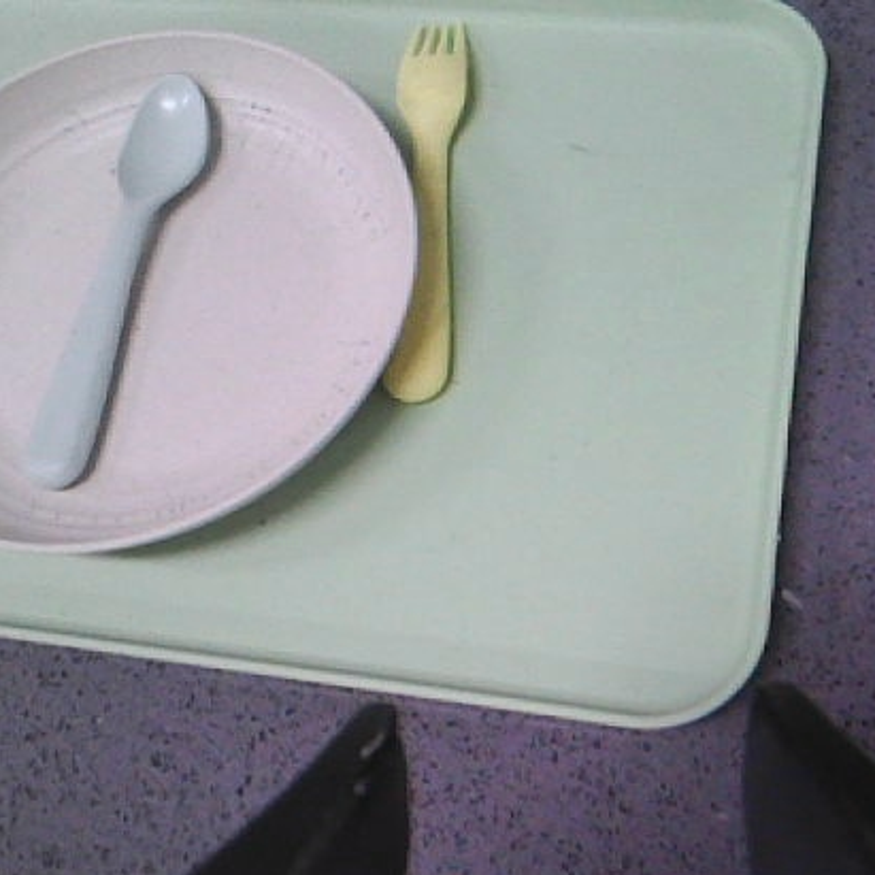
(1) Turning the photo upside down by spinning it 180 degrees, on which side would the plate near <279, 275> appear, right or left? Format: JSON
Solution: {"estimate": "right"}
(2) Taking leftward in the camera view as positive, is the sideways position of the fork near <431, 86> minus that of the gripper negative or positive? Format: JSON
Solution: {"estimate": "positive"}
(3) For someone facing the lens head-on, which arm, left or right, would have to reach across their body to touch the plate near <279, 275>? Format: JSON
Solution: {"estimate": "left"}
